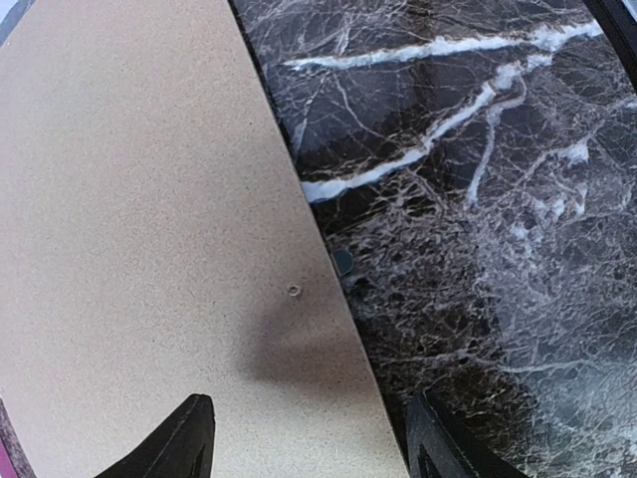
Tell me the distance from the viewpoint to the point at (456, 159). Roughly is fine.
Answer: about 9cm
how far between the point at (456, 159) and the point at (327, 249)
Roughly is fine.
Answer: about 5cm
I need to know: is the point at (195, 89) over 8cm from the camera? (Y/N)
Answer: Y
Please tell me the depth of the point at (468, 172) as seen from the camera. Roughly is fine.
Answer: about 9cm
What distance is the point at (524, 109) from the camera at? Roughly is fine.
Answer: about 9cm
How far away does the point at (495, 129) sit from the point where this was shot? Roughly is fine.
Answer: about 9cm
